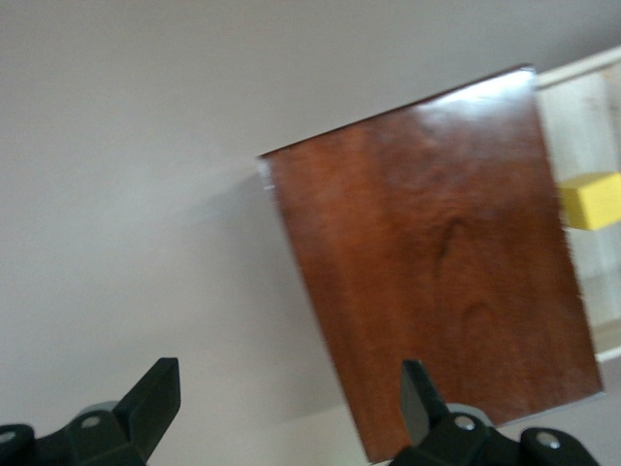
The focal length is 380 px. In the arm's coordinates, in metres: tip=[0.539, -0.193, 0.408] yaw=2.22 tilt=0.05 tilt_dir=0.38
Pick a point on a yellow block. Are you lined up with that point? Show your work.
Yellow block: pixel (592, 194)
Going straight down, the gripper lands at: (306, 271)
Offset right in the image ~ 0.304 m
Offset up in the image ~ 0.068 m
Image right, in the arm's axes = (cos(yaw), sin(yaw)) = (cos(2.22), sin(2.22)) = (-0.605, 0.797)
Image up, in the arm's axes = (-sin(yaw), cos(yaw)) = (-0.797, -0.605)
Move = offset right * image right + offset up * image up = 0.304 * (-0.605, 0.797) + 0.068 * (-0.797, -0.605) = (-0.238, 0.201) m
Target = tip + move = (0.539, -0.193) + (-0.238, 0.201) = (0.301, 0.008) m
Length of the move = sqrt((-0.238)**2 + 0.201**2) = 0.312 m
Lined up (within 0.02 m)? 0.312 >= 0.02, so no
